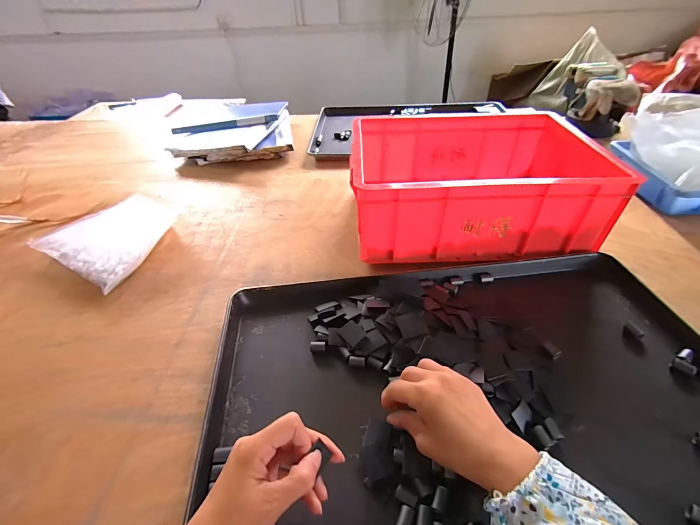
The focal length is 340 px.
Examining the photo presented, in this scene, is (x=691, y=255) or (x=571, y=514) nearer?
(x=571, y=514)

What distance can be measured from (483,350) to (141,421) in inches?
16.13

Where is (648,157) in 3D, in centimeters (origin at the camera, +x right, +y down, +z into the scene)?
(66.1, -23.2, 74.7)

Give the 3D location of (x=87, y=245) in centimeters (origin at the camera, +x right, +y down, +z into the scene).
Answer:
(-46.2, -2.9, 59.2)

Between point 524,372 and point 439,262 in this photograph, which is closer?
point 524,372

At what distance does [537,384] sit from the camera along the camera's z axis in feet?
1.285

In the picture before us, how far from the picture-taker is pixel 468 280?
0.528 metres

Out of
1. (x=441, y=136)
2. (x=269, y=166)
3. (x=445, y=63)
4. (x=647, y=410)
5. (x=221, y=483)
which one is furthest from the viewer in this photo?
(x=445, y=63)

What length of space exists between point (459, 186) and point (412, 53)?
2495mm

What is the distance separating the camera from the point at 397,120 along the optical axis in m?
0.691

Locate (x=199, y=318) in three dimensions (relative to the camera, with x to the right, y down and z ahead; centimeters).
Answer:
(-22.3, 8.3, 49.8)

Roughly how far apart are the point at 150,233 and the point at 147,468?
1.415 feet

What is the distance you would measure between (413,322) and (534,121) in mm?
534

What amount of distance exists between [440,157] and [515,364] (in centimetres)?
48.1

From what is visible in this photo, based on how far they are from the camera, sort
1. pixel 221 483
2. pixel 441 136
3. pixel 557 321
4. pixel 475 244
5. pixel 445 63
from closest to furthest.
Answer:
1. pixel 221 483
2. pixel 557 321
3. pixel 475 244
4. pixel 441 136
5. pixel 445 63

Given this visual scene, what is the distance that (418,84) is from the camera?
255.2cm

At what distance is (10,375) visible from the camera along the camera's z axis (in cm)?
44.1

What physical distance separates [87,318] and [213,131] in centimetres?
65.2

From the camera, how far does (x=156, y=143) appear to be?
1161mm

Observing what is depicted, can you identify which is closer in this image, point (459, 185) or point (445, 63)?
point (459, 185)

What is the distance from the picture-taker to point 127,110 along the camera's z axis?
1478mm

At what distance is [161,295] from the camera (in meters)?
0.540

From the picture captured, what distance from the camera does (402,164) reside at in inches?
29.24
